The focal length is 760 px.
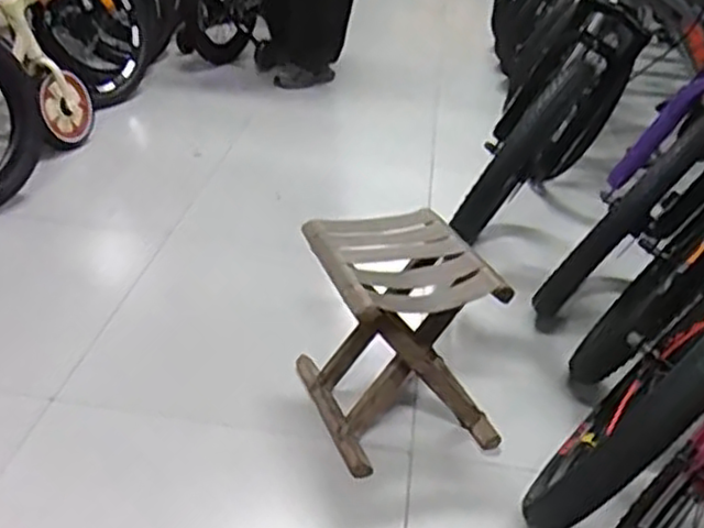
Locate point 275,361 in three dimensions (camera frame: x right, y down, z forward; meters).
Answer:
(-0.137, 0.174, 1.354)

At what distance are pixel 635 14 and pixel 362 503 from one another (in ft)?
3.280

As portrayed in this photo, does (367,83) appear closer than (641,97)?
No

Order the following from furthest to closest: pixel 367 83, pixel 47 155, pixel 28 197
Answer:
1. pixel 367 83
2. pixel 47 155
3. pixel 28 197

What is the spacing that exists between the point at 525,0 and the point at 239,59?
100.7cm

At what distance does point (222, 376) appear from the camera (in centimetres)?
131.8

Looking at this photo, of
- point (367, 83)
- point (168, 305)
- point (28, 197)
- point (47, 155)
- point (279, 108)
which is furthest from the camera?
point (367, 83)

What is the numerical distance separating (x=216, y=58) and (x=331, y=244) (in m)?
1.693

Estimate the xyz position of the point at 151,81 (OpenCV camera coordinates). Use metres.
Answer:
(-0.654, -0.593, 2.455)

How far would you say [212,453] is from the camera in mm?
1176

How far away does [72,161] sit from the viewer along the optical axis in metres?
2.006

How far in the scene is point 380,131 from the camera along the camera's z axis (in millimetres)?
2236

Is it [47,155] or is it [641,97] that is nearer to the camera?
[47,155]

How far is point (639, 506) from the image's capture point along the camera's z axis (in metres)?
1.048

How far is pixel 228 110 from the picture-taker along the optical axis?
2.274 metres

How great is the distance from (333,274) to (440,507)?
1.211 ft

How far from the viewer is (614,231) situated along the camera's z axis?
1.324m

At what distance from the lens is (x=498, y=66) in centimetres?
278.7

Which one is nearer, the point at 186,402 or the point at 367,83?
the point at 186,402

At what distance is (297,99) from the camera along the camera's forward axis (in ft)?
7.728

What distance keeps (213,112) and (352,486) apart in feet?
4.698

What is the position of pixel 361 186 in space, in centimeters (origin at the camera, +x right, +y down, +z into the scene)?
(2.3, -19.4, 191.2)

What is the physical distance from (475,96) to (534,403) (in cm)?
141.6
